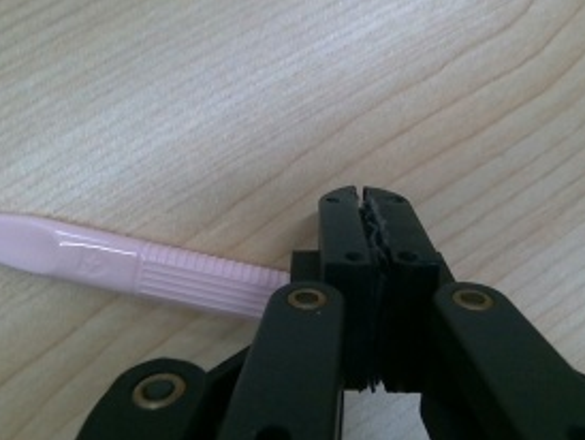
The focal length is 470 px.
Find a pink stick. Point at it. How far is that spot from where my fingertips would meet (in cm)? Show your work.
Where the fingertips would meet: at (355, 228), depth ≈ 11.2 cm
Pink stick: at (62, 255), depth ≈ 10.3 cm
Forward = object depth - fingertip depth = 10.3 - 11.2 = -0.9 cm
Right of the fingertips ≈ -6.6 cm
Down from the fingertips ≈ 0.6 cm
Total distance = √(forward² + right² + down²) = √((-0.9)² + (-6.6)² + 0.6²) = 6.7 cm
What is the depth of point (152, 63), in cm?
10.5
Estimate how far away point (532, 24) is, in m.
0.116
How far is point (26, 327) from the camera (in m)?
0.104
